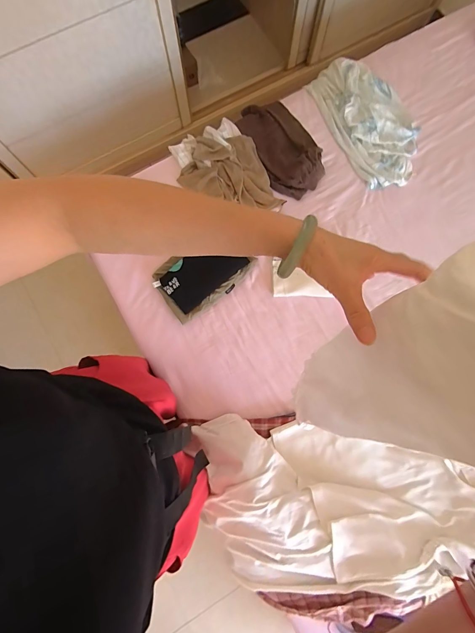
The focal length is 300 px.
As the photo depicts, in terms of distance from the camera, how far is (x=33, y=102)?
1.036 m

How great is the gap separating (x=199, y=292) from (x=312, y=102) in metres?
0.786

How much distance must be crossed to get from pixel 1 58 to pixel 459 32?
1.542m

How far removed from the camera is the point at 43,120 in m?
1.107

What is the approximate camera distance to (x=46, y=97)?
1039 millimetres

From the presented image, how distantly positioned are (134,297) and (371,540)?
0.864m

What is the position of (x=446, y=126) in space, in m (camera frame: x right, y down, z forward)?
(0.726, -0.658, 1.058)

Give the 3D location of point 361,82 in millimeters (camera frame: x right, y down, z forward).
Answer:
(430, -809, 1053)

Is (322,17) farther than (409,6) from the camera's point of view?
No

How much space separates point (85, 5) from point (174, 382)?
1.119 metres

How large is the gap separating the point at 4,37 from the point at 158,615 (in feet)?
6.250

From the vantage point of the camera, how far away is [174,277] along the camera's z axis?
894 millimetres

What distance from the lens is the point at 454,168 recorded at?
1011 mm

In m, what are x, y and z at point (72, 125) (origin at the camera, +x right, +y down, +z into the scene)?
(-0.635, -0.736, 1.175)

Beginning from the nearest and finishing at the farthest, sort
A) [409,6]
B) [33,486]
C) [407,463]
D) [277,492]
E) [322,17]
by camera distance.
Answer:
[33,486] < [277,492] < [407,463] < [322,17] < [409,6]

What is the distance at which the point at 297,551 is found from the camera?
68.2 centimetres

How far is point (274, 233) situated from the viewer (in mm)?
288

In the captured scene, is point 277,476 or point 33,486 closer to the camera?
point 33,486

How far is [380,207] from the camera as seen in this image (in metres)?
0.962

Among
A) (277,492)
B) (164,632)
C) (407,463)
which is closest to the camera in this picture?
(277,492)

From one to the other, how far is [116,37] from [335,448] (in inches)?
55.91

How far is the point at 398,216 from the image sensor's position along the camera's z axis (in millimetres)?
952

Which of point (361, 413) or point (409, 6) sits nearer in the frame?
point (361, 413)
